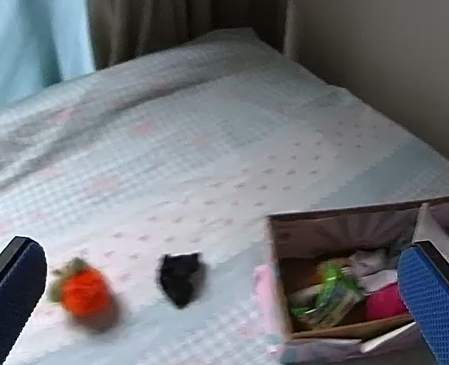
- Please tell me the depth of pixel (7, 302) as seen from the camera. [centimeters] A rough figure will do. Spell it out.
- nine centimetres
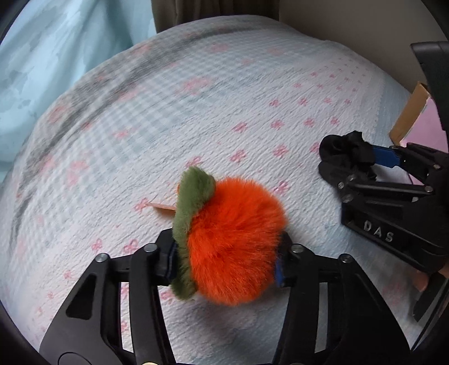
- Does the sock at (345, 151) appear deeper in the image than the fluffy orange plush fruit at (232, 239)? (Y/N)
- Y
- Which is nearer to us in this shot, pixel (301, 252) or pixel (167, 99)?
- pixel (301, 252)
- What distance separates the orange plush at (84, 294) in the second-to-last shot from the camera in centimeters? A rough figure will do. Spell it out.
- fifty-one centimetres
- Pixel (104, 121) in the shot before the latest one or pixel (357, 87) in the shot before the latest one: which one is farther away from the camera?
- pixel (357, 87) in the shot before the latest one
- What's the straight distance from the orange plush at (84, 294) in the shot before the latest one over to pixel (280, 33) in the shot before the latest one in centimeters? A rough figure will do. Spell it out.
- ninety-one centimetres
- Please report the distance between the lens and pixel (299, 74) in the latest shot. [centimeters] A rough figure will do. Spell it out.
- twenty-three centimetres
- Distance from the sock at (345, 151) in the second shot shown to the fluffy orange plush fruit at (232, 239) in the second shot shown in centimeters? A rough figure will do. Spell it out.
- twelve centimetres
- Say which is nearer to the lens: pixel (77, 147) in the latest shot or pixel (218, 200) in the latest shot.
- pixel (218, 200) in the latest shot
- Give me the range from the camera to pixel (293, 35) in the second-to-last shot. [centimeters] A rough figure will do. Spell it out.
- one hundred fifteen centimetres
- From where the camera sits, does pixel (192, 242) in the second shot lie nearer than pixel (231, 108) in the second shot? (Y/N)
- Y
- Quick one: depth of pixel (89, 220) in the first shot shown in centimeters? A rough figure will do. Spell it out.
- sixty-five centimetres
